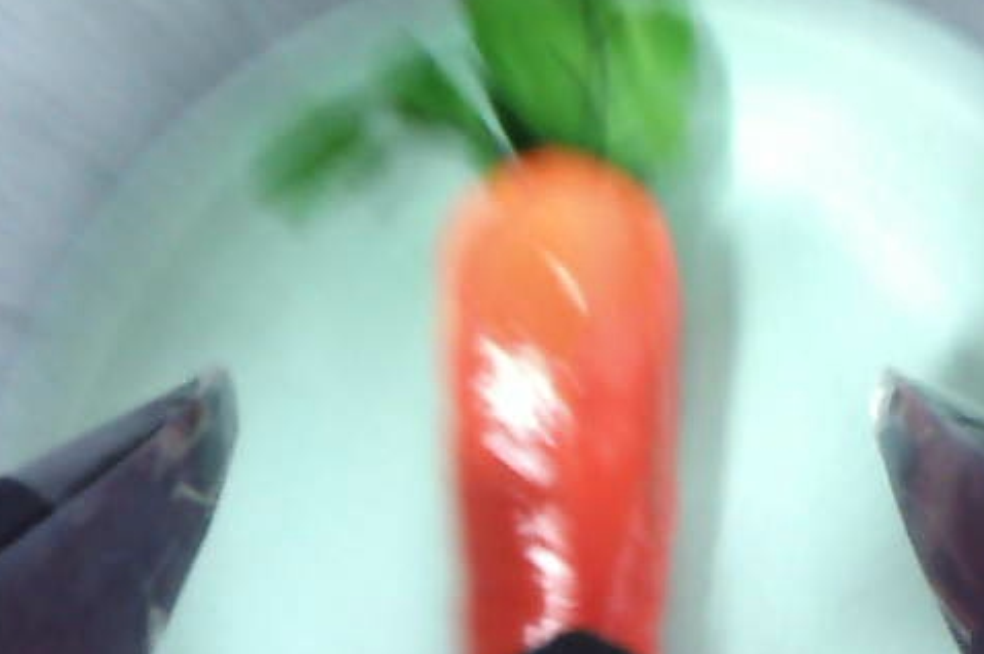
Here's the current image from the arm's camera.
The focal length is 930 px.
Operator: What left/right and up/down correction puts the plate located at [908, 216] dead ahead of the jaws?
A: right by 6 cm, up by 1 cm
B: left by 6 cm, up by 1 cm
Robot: A
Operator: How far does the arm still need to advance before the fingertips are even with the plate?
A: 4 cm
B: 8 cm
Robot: A
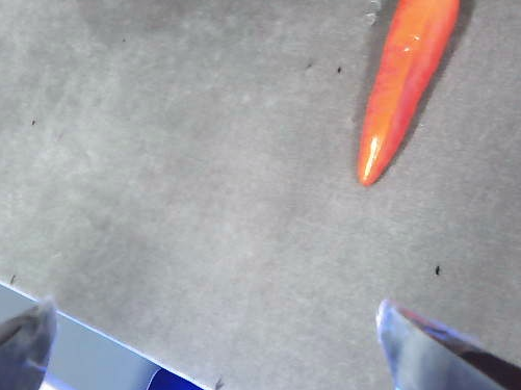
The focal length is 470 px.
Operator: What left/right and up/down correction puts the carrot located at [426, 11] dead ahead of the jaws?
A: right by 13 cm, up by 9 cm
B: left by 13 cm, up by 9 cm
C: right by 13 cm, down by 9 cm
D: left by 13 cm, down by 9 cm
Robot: A
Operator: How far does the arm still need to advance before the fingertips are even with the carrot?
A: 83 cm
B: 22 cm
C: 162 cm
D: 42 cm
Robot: B
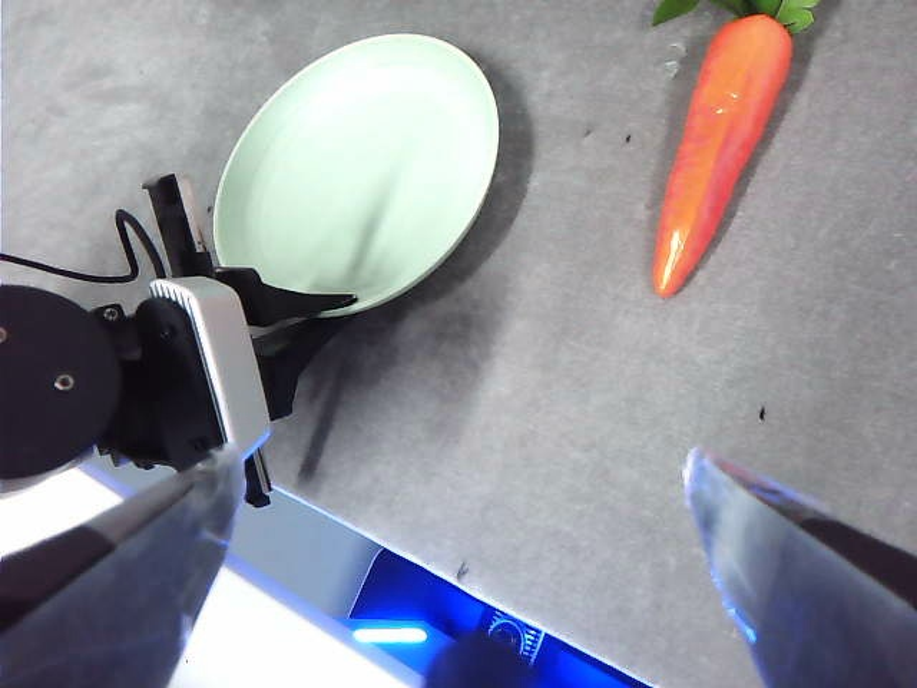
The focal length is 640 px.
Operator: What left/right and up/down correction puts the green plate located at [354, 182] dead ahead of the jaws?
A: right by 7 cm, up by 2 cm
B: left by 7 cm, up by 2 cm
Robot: B
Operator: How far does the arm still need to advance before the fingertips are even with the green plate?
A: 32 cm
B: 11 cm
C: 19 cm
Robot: A
